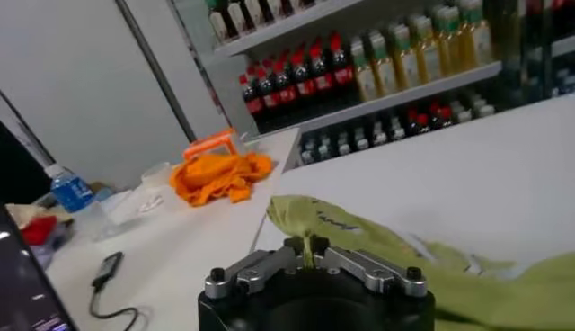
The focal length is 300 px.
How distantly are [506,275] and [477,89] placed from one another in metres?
1.063

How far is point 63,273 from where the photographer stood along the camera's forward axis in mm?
652

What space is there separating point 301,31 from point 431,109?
0.631m

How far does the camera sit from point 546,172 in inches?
14.83

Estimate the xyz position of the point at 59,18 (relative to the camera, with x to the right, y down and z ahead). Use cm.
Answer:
(-125.6, -83.3, 161.7)

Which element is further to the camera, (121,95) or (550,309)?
(121,95)

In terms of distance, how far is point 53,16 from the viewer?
1615 mm

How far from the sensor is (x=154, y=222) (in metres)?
0.704

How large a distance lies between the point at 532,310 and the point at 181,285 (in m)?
0.431

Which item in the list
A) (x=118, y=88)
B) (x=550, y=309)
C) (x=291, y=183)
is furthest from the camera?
(x=118, y=88)

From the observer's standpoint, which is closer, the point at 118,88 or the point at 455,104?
the point at 455,104

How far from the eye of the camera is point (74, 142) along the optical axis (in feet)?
6.569

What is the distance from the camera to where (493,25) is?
0.893 metres

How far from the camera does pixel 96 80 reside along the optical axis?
176.5cm

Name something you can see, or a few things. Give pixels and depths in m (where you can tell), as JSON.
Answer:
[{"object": "desk", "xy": [503, 172], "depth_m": 0.406}, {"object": "T-shirt", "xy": [395, 262]}]

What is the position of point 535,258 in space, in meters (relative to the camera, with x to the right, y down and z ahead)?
(0.244, 0.087, 0.289)

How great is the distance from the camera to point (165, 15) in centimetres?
158.6

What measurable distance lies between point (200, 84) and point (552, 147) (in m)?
1.641
